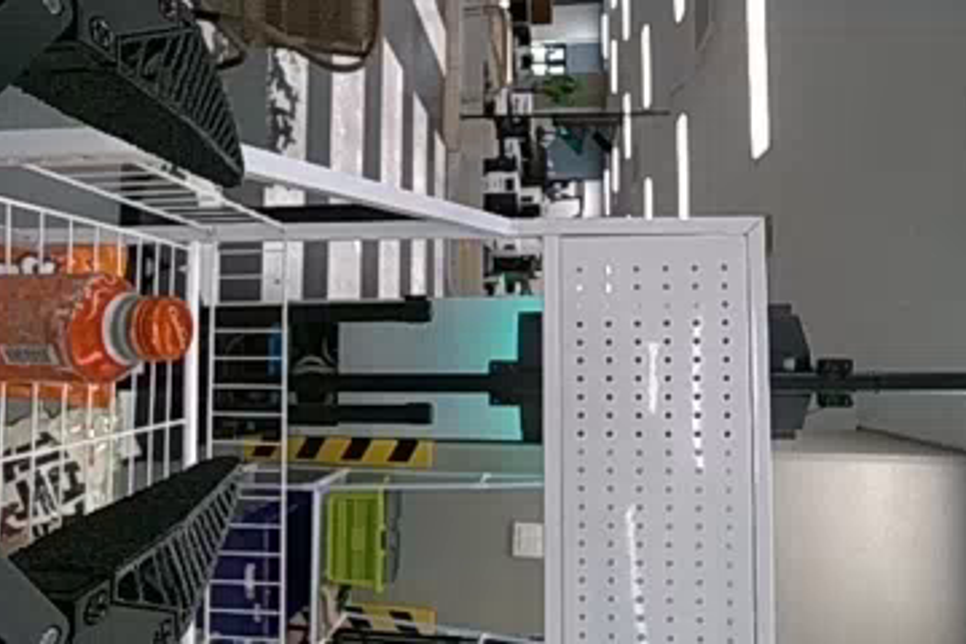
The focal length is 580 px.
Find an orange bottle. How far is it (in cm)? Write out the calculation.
Position in the image: (73, 328)
Opposite edges: (88, 275), (88, 382)
Apparent size = 382 − 275 = 107 px
Real size ≈ 6.2 cm
Depth = focal length × real size / apparent size = 580 × 6.2 / 107 = 33.6 cm
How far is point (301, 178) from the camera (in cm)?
36.8
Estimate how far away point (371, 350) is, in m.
2.317
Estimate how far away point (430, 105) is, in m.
5.835
